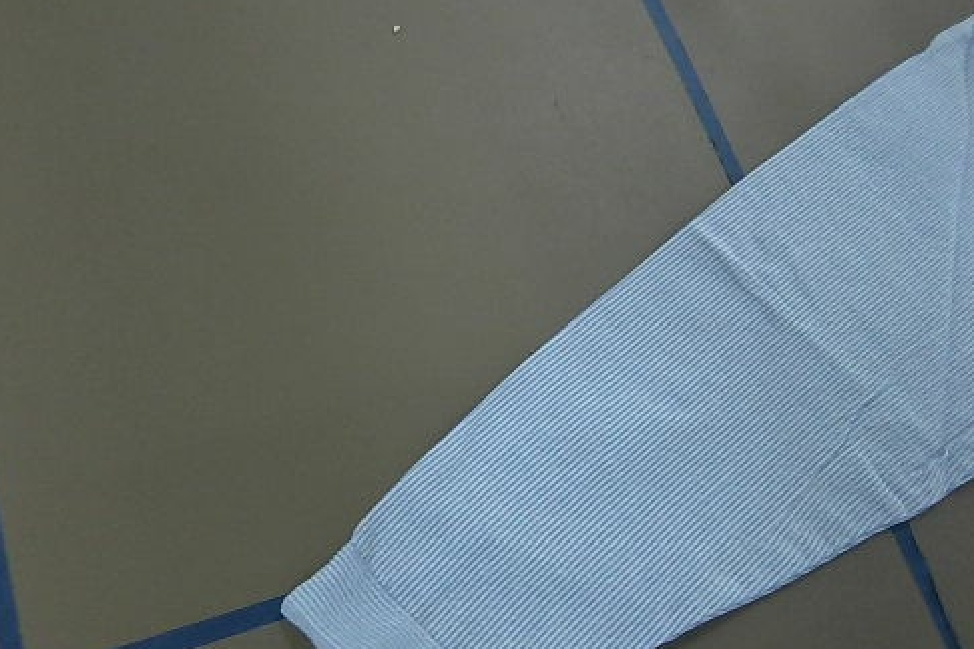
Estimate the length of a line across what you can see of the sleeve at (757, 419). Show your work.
Actual size ≈ 16.6 cm
Endpoints: (645, 264), (849, 545)
Size in pixels = √((849 − 645)² + (545 − 264)²) = 347 px
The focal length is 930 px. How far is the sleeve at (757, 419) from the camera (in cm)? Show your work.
Depth = focal length × actual size ÷ size in pixels = 930 × 16.6 ÷ 347 = 44.5 cm
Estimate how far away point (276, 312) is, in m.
0.45
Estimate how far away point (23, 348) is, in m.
0.43
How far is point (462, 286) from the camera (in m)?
0.47
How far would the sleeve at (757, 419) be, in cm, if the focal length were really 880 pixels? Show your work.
Depth = focal length × actual size ÷ size in pixels = 880 × 16.6 ÷ 347 = 42.1 cm
